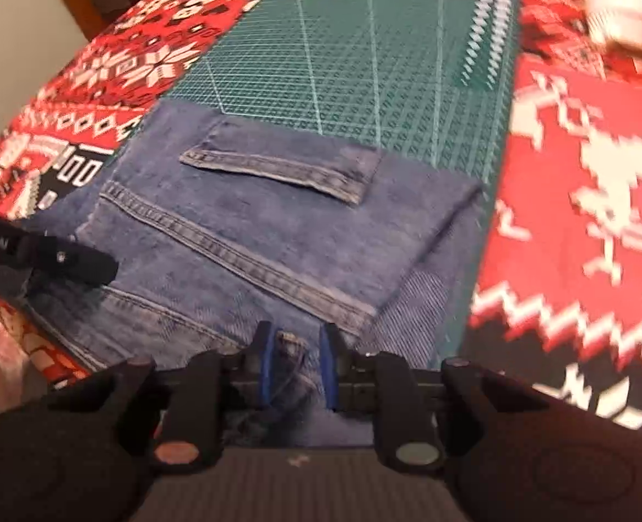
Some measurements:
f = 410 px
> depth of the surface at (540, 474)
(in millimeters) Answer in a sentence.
The surface at (540, 474) is at a depth of 49 millimeters.
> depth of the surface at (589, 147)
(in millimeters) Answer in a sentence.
The surface at (589, 147) is at a depth of 206 millimeters.
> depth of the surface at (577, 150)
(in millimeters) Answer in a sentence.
The surface at (577, 150) is at a depth of 208 millimeters.
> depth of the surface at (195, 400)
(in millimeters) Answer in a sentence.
The surface at (195, 400) is at a depth of 73 millimeters.
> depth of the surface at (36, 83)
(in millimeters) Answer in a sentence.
The surface at (36, 83) is at a depth of 1112 millimeters.
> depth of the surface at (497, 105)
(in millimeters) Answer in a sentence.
The surface at (497, 105) is at a depth of 240 millimeters.
